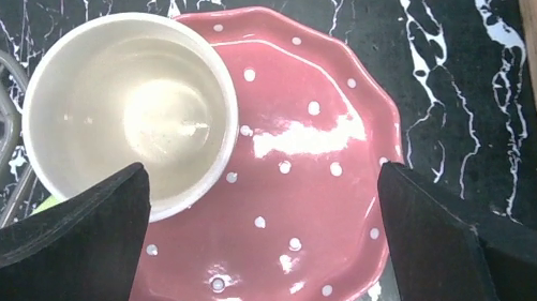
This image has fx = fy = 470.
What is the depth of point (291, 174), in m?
0.281
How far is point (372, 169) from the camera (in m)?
0.284
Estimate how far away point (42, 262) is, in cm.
7.9
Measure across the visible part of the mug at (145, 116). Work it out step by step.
Actual span: about 8.0 cm
Edges: (26, 90), (236, 136)
Apparent span = sqrt((236 - 26)^2 + (136 - 90)^2) = 215 px
